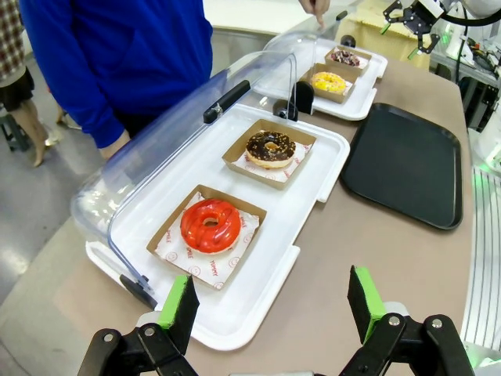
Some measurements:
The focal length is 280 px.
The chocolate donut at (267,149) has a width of 9 centimeters.
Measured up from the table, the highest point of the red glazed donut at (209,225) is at 4 centimeters.
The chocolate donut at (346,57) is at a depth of 80 centimeters.
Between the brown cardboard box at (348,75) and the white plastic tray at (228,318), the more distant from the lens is the brown cardboard box.
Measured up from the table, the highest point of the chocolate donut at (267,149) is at 3 centimeters.
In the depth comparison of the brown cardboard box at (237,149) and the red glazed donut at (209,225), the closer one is the red glazed donut.
